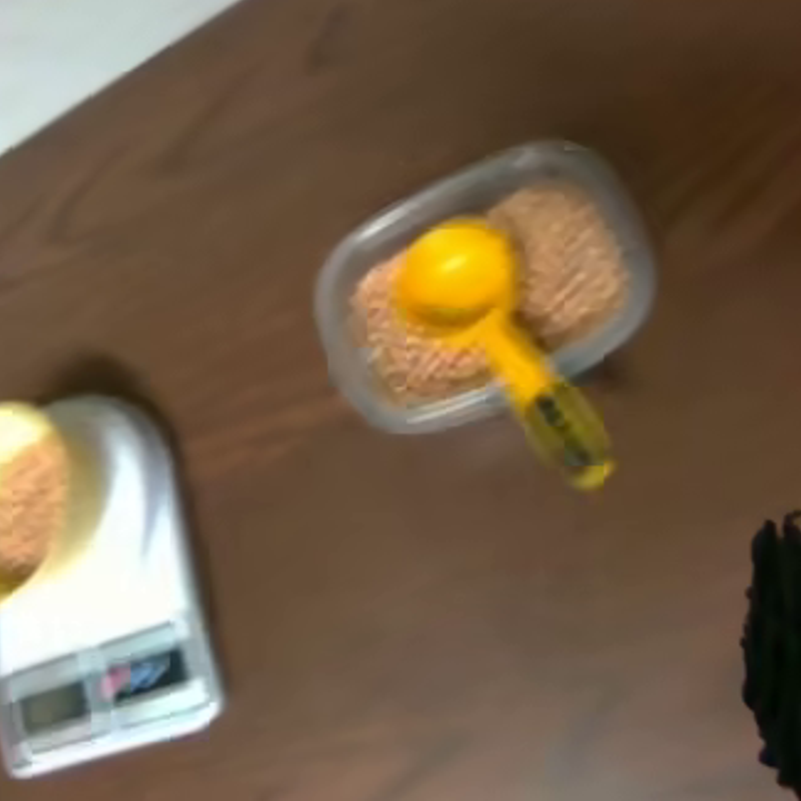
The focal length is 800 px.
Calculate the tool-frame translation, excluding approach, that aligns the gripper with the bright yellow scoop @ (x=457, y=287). 2.8 inches right and 2.9 inches down
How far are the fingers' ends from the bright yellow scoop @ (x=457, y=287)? 13.6 inches
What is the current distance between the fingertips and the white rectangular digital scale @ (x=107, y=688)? 17.5 inches
